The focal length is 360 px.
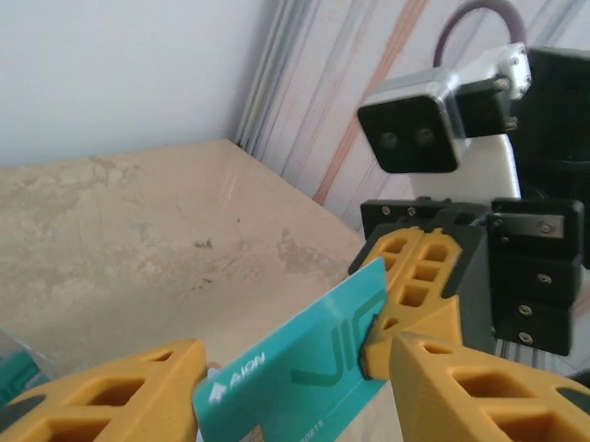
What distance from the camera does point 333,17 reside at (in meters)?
0.742

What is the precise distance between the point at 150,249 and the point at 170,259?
0.101ft

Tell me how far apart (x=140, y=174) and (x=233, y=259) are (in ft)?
0.797

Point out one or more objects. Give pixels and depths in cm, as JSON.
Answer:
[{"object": "card", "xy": [295, 373], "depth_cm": 10.5}]

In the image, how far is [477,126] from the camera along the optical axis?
0.507 feet

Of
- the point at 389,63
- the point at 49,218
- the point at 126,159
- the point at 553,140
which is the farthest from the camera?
the point at 389,63

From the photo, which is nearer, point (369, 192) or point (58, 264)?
point (58, 264)

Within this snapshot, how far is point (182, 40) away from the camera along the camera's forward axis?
2.268 feet

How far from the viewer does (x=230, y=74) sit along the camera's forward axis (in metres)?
0.851

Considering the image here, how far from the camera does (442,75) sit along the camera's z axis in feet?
0.509

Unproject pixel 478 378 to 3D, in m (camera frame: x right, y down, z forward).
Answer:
(0.037, 0.031, 0.070)

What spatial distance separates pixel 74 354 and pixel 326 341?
33.5 cm

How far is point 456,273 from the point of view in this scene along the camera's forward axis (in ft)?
0.452

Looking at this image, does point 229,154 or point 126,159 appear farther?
point 229,154

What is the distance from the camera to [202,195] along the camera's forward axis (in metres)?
0.650

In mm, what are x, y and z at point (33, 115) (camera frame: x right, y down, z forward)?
(-410, -164, 565)

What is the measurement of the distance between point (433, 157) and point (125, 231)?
0.455 meters

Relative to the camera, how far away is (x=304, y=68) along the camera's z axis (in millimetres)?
807
